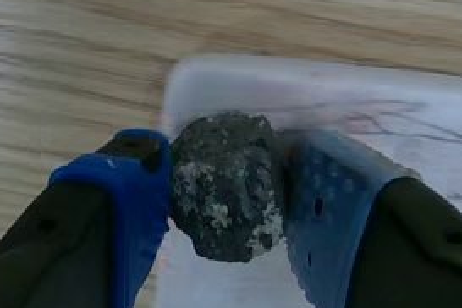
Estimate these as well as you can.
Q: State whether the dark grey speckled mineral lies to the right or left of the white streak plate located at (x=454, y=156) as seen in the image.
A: left
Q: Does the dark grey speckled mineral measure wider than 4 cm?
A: no
